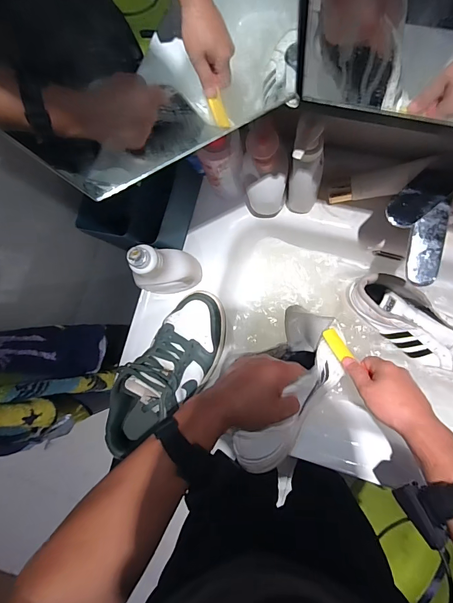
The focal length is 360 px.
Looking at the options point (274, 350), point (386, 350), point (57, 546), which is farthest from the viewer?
point (386, 350)

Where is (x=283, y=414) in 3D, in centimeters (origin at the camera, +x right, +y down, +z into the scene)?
(7.2, 14.2, 45.0)

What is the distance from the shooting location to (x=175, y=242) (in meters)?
0.60

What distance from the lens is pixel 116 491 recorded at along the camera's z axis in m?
0.35

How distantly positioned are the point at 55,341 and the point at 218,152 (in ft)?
1.15

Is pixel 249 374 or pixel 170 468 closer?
pixel 170 468

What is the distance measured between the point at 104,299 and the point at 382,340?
54.2 centimetres

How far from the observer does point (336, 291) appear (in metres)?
0.68

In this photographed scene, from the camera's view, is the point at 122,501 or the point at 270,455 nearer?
the point at 122,501

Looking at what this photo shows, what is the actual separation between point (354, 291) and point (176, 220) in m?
0.34

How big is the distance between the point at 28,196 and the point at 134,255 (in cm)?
17.8

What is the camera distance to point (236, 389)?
429mm

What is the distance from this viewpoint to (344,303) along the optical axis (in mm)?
673

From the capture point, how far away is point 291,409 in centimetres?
45.9

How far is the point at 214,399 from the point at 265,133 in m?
0.34

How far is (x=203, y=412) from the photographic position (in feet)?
1.34

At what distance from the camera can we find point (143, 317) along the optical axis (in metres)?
0.64

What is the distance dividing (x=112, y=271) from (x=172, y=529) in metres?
0.61

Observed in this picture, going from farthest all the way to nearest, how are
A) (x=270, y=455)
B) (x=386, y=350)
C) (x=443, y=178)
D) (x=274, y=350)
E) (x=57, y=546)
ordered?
(x=386, y=350) → (x=274, y=350) → (x=270, y=455) → (x=443, y=178) → (x=57, y=546)

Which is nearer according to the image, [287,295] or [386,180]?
[386,180]

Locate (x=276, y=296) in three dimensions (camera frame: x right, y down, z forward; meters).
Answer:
(0.100, -0.011, 0.701)

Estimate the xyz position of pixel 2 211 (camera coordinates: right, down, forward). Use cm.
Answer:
(-28.8, -11.6, 46.1)

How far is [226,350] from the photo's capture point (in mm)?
700
